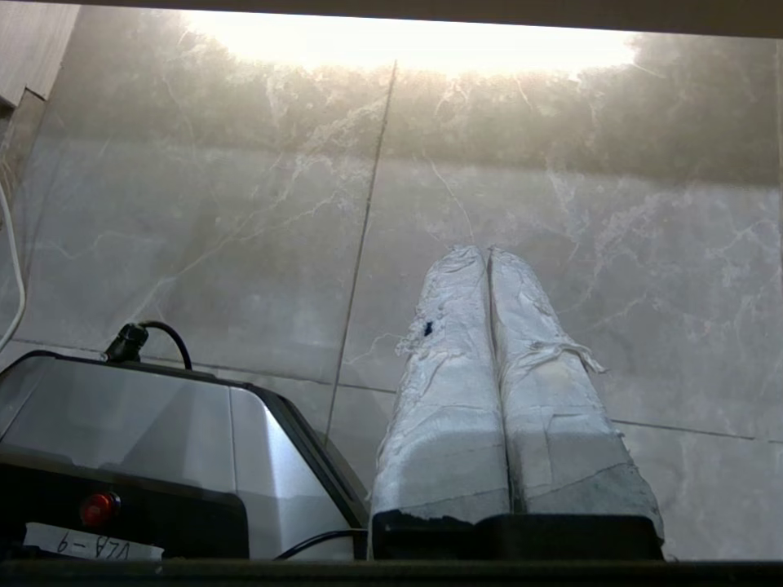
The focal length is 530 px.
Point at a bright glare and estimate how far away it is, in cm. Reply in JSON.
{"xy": [308, 41], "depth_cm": 85.1}
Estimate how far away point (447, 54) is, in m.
0.820
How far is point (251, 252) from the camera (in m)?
0.764
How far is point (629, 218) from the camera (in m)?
0.724
